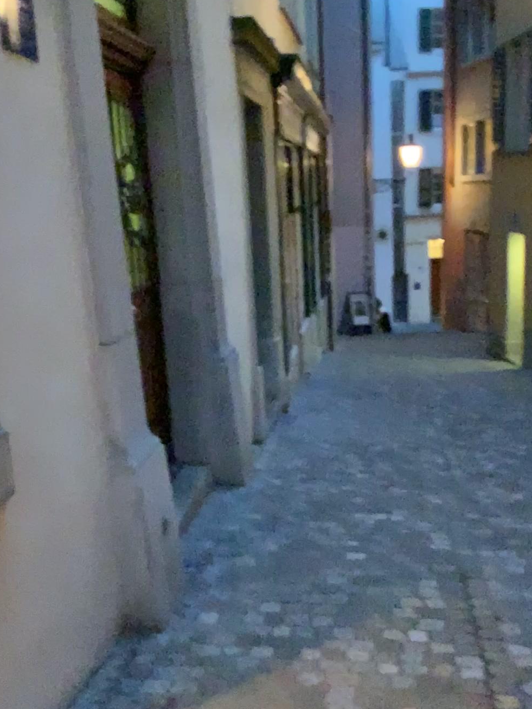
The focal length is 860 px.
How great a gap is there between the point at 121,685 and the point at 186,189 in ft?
9.44

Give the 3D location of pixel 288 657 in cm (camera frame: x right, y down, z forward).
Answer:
(8, 105, 291)

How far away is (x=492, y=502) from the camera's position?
471 centimetres

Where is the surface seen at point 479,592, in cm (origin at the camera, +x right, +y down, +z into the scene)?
(88, 98, 347)

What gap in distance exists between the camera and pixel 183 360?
4.96 metres

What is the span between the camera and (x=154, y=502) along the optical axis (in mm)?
3275

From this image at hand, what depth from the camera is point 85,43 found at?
2.94m

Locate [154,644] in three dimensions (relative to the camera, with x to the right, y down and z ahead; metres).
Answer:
(-0.40, 1.04, 3.02)

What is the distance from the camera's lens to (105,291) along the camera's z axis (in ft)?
10.1

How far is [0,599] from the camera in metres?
2.14

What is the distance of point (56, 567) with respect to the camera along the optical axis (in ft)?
8.44

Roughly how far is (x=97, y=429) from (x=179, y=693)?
0.94 m

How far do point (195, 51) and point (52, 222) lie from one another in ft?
7.97

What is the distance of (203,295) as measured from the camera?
16.1ft

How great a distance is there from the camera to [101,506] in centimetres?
301
